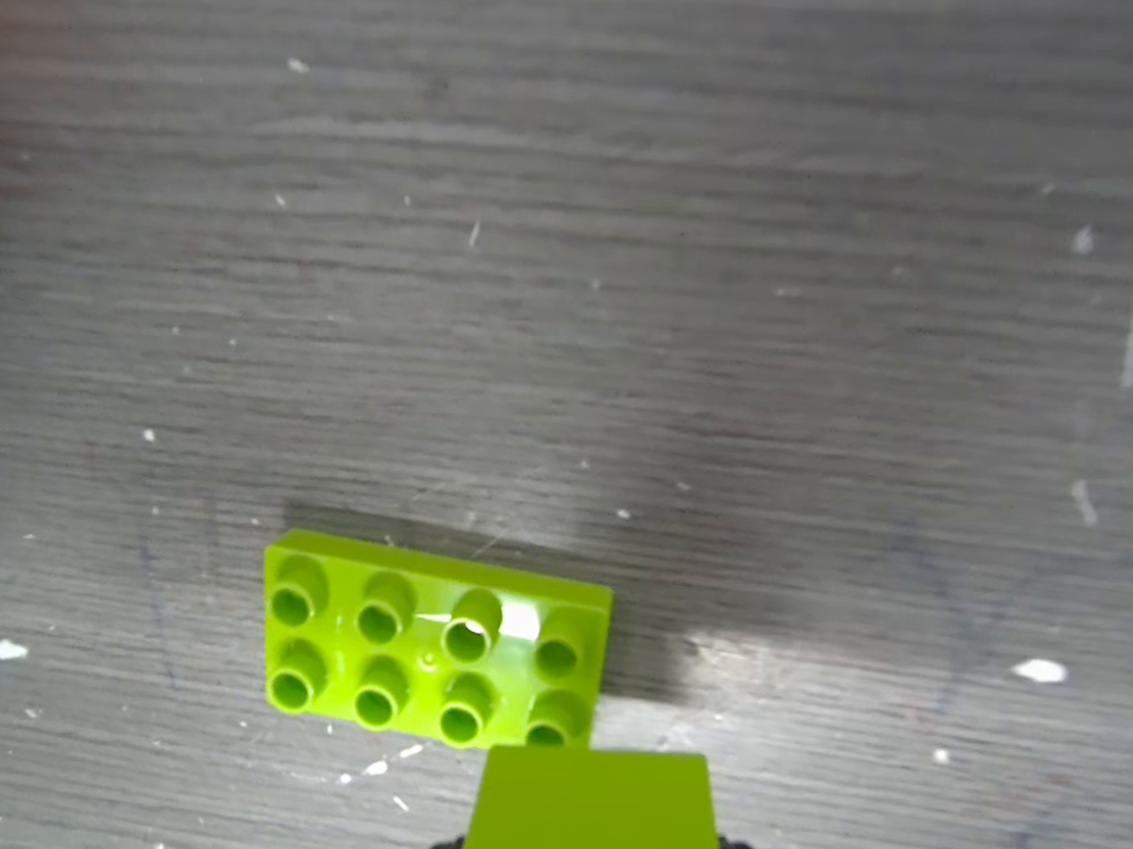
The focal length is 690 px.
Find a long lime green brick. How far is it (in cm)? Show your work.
Pixel: (418, 644)
Edges: (266, 617), (600, 678)
Size in pixels = √((600 - 266)² + (678 - 617)²) = 340 px
Real size ≈ 5.9 cm
Distance from the camera = focal length · real size / size in pixels = 690 · 5.9 / 340 = 12.0 cm
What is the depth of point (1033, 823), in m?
0.127
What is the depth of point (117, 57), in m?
0.111
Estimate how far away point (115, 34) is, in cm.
11.0
